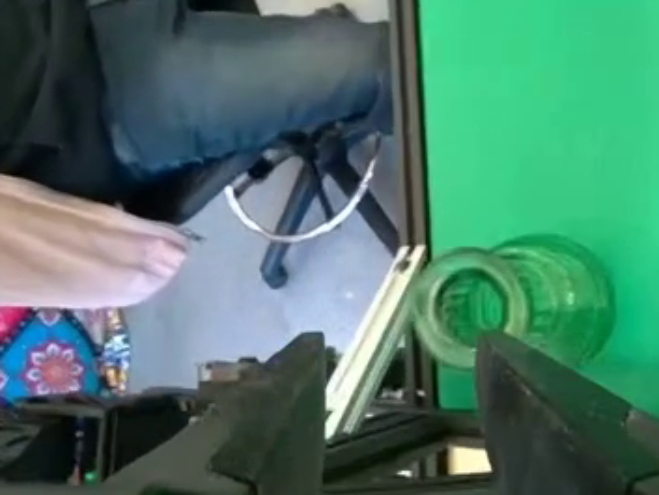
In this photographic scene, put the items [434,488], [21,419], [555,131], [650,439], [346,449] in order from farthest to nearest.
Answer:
[21,419]
[555,131]
[346,449]
[434,488]
[650,439]

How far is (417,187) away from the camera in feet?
1.35

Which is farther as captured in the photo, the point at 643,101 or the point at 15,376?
the point at 15,376

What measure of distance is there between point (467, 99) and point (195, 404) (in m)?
0.33

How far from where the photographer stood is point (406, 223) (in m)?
0.41

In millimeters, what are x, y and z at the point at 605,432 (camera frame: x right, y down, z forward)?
(31, 21, 67)

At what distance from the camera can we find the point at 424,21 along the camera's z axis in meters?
0.41

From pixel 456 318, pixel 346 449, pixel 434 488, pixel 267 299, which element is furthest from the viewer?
pixel 267 299

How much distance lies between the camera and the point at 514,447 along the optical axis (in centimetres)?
9.0

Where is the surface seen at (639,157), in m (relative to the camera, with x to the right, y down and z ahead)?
(0.172, -0.050, 0.327)

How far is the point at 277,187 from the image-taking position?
138.4cm

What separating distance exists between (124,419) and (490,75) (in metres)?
0.35

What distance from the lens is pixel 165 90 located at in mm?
752

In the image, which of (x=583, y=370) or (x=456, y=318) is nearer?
(x=456, y=318)

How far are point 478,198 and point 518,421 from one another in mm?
310

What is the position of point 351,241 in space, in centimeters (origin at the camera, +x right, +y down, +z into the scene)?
(4.7, -1.2, 123.6)

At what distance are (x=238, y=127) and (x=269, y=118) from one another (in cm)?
4.3

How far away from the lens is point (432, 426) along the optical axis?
357mm

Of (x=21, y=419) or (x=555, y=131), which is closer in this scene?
(x=555, y=131)

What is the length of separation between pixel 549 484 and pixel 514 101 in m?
0.33

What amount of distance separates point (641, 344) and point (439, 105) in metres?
0.20

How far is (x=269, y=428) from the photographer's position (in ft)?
0.22

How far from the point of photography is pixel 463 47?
395 millimetres
